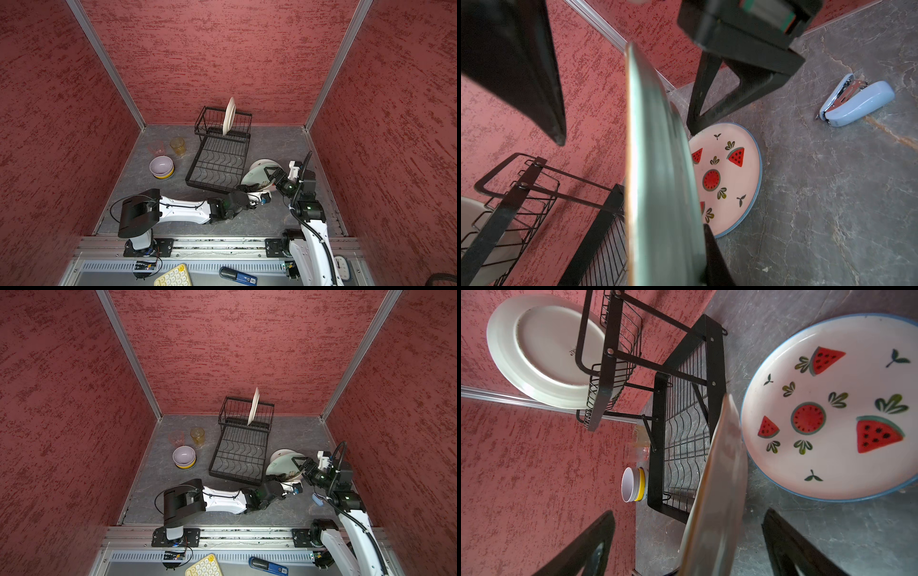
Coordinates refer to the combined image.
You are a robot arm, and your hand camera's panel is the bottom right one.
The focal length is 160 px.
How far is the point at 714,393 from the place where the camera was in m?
0.31

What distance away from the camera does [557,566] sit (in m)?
0.06

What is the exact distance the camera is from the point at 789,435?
0.23 m

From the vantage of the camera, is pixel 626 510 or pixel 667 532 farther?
pixel 626 510

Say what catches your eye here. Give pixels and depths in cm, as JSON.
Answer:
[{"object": "black dish rack", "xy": [684, 414], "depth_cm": 46.3}, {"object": "watermelon plate", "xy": [831, 408], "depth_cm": 19.3}]

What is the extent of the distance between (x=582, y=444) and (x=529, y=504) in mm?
288

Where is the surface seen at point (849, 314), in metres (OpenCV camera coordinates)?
(0.198, -0.131, 0.195)

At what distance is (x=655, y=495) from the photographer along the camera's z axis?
49.0 centimetres

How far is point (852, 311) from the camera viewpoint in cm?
19.4

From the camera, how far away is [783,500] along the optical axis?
0.24 meters

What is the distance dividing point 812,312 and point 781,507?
0.27 m

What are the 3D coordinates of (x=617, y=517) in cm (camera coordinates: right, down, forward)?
(-34.1, 40.4, 78.3)

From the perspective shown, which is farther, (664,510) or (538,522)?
(538,522)

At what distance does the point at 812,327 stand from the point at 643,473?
56.5 centimetres

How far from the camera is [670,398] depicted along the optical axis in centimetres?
55.6

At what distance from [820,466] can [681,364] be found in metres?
0.43

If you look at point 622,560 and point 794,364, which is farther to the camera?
point 622,560

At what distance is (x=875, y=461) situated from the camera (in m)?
0.16
